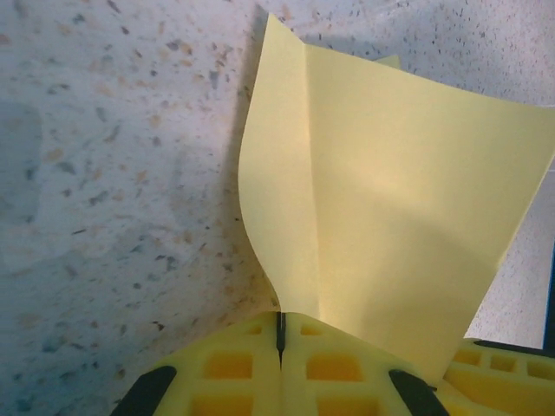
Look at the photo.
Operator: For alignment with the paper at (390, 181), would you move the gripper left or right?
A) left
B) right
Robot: B
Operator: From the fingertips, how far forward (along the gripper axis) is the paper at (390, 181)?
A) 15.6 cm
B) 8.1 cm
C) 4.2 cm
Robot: C
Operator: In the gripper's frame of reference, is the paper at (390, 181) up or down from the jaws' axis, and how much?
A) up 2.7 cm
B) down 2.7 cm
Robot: A
